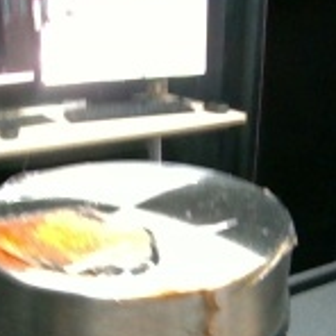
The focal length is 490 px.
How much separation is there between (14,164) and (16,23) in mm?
485

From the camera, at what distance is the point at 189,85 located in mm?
2081

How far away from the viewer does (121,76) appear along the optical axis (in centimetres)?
181.1

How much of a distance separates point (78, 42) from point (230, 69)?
73.5 centimetres

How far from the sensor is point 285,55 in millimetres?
1435

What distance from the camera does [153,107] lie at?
1751 millimetres

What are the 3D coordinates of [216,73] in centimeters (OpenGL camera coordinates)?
(19.5, 39.0, -214.0)

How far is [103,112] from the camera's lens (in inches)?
66.57

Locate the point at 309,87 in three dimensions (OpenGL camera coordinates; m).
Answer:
(0.380, 0.217, -1.425)

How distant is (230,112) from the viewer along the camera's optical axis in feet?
5.543

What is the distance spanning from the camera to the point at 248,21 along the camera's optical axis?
2156mm

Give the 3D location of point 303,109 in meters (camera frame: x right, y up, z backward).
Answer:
(0.370, 0.158, -1.450)

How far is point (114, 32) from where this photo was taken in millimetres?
1768

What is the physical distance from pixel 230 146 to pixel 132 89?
489 mm

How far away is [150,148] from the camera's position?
5.998 ft

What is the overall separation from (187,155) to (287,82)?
68.6cm
